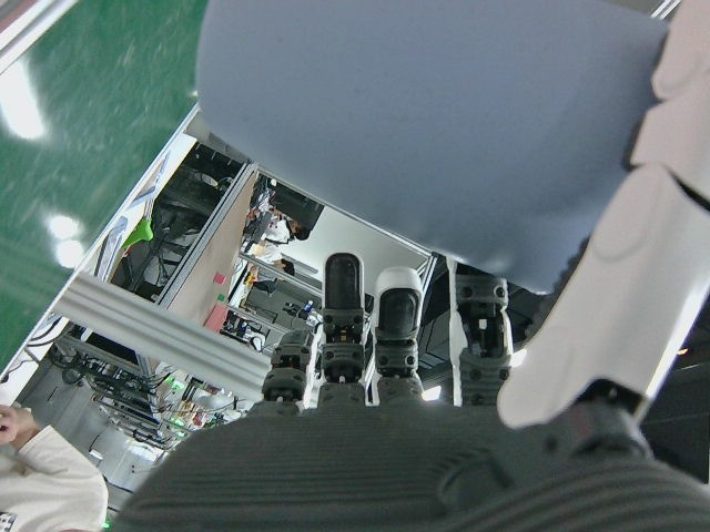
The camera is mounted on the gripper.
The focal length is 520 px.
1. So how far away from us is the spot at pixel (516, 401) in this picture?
9.9 cm.
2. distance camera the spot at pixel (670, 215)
8.7 cm.
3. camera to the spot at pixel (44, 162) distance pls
36.6 cm.
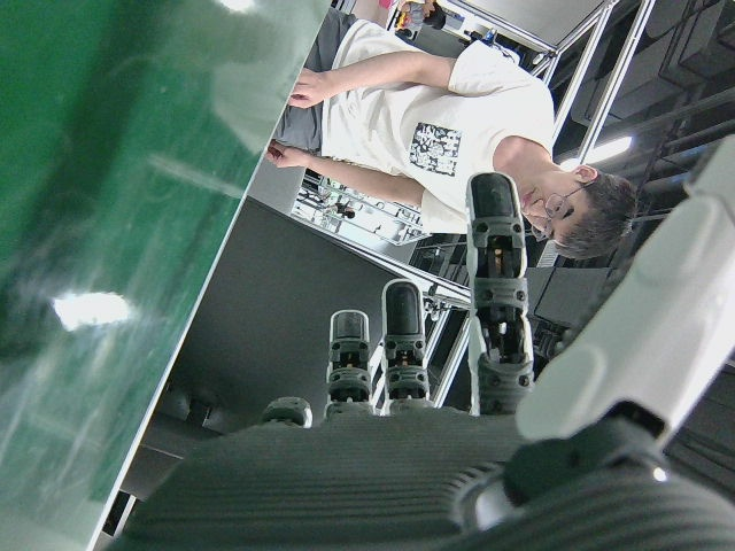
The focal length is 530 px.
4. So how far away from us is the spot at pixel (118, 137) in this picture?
13.0 cm.
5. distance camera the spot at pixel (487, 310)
18.7 cm.
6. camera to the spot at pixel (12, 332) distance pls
11.9 cm.
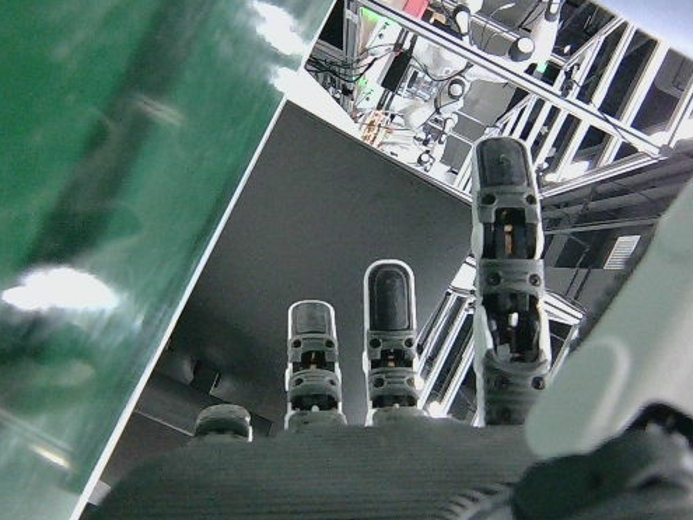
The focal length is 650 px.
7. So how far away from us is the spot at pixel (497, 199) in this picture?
20.1 cm.
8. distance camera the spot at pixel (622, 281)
10.4 cm.
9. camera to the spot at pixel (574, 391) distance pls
9.6 cm.
